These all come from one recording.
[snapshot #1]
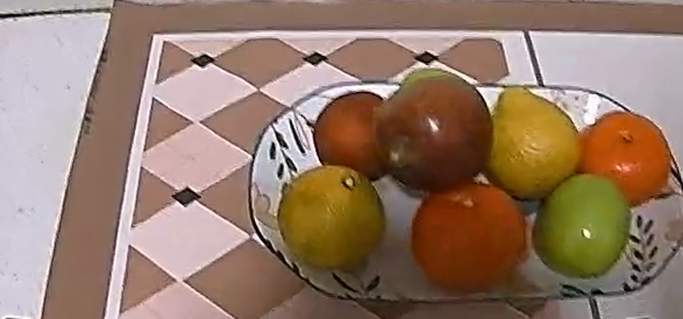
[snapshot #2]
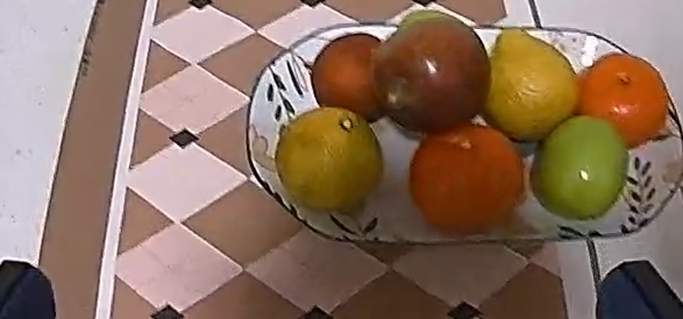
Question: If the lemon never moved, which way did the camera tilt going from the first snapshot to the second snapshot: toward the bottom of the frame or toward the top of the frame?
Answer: toward the bottom of the frame

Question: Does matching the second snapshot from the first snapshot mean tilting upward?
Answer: no

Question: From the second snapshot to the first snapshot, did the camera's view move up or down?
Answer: up

